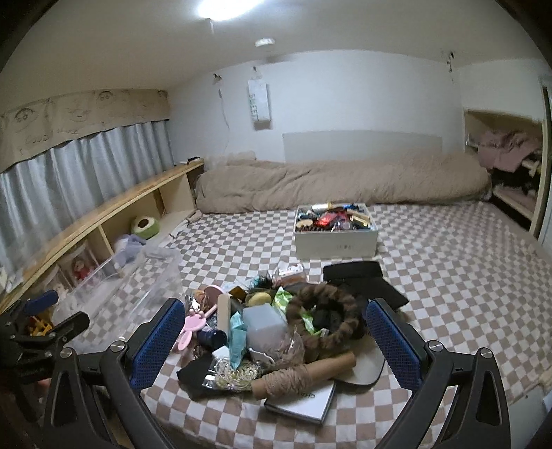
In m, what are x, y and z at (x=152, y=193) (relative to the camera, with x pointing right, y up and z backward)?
(-0.797, 0.212, -1.227)

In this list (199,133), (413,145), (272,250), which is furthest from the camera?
(199,133)

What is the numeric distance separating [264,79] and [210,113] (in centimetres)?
46.0

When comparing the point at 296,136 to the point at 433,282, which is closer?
the point at 433,282

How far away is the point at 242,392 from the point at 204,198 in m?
1.107

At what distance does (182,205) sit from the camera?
4.299ft

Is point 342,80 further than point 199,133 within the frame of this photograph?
No

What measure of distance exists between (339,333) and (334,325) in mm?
43

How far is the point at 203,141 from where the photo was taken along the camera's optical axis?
4.719 feet

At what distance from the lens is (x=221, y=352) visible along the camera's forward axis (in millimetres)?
439

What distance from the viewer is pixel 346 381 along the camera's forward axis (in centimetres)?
31.5

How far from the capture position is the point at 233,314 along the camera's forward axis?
53.5 cm

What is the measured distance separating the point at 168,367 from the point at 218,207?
959 mm

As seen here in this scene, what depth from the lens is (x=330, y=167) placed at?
4.083ft

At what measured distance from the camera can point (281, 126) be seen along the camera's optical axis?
1.315 metres

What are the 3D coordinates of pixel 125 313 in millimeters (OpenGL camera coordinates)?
(-521, -296, -564)

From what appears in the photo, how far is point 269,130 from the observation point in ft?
4.400

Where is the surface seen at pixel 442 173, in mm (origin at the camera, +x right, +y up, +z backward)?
(972, 317, -962)

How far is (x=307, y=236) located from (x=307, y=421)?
576 mm

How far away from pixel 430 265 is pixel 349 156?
920mm

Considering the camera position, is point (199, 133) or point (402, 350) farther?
point (199, 133)

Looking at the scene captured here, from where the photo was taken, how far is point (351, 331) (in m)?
0.336

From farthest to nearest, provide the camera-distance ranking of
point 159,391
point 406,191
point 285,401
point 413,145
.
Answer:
point 413,145 → point 406,191 → point 159,391 → point 285,401
